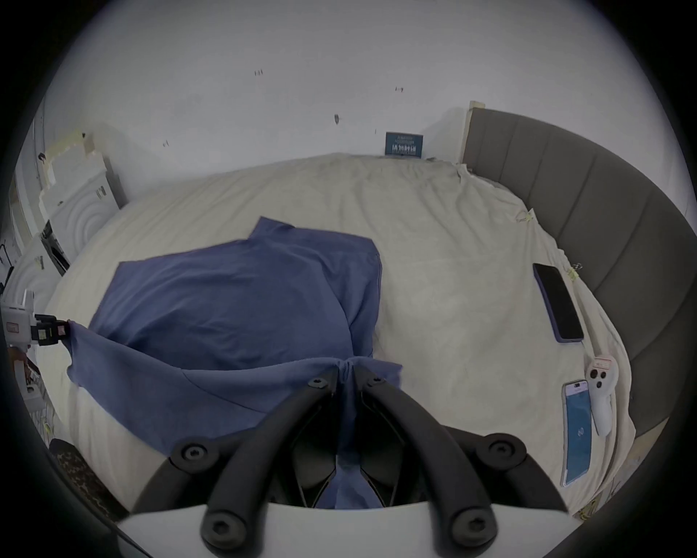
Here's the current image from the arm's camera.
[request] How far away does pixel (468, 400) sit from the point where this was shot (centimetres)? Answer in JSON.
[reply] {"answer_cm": 17.1}
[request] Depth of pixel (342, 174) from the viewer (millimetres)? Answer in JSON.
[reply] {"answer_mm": 589}
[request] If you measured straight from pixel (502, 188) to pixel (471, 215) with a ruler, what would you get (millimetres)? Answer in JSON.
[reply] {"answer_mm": 233}
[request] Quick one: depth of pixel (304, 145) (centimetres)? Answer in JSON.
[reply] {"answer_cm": 81.2}
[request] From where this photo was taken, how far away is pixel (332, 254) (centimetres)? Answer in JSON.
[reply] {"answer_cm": 30.3}
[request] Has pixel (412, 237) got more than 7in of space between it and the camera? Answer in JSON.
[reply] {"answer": true}
